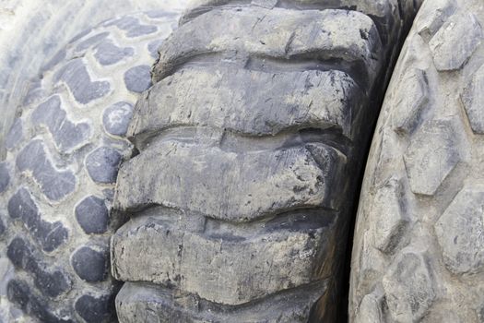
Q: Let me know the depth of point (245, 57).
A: 2.20 m
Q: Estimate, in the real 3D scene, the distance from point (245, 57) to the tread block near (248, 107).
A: 0.14 m
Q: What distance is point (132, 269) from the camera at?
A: 2.19 m
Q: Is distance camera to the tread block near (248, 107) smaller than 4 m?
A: yep
